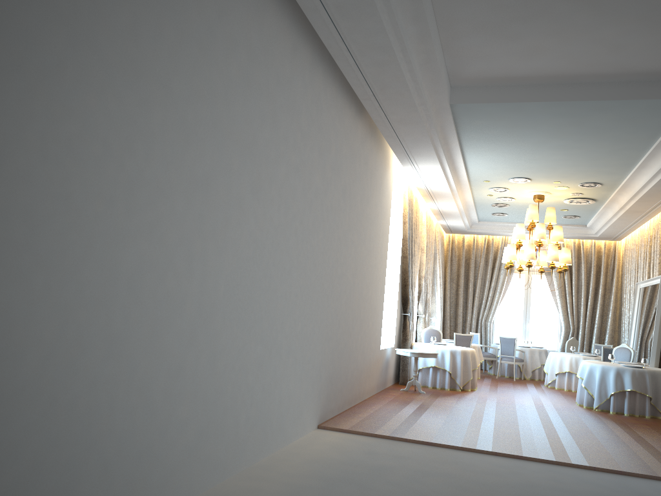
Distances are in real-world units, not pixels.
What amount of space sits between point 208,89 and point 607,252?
15.4m

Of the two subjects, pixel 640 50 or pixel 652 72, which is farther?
pixel 652 72

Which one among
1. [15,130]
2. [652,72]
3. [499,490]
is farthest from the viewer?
[652,72]

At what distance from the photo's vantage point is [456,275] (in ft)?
58.6

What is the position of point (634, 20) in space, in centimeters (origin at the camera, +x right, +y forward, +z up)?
(307, 579, 229)

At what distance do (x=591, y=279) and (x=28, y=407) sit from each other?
16499mm

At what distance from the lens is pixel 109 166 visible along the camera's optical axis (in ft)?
10.2

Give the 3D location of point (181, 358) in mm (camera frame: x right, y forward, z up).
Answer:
(-1019, 3921, -754)

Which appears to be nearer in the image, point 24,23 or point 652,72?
point 24,23

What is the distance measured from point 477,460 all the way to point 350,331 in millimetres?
2735

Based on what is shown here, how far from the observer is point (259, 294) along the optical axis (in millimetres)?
5113

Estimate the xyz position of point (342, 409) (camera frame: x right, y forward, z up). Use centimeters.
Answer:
(17, 801, -226)

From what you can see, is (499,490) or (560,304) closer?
(499,490)

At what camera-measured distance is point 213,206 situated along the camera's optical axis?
4.23 m

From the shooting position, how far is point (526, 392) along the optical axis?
12.2 m

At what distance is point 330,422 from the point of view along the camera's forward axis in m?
7.22

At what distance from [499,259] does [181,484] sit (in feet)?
48.4

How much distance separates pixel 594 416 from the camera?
31.7ft

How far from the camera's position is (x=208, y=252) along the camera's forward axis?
4203 mm

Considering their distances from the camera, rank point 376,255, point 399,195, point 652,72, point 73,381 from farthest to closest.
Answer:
point 399,195 > point 376,255 > point 652,72 > point 73,381

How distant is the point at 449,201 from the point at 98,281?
10.8 metres

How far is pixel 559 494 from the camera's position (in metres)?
5.07

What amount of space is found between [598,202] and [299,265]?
946 cm
